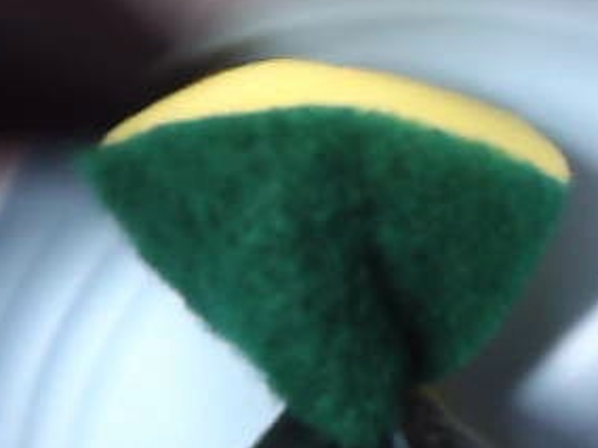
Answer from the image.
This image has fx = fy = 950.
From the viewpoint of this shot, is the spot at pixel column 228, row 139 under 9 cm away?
no
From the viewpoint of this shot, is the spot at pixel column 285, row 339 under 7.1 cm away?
no
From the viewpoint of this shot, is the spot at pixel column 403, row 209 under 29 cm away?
yes
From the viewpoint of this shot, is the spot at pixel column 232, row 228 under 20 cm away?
yes
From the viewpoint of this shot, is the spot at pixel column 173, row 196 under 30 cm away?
yes
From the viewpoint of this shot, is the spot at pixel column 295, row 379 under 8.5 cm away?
no
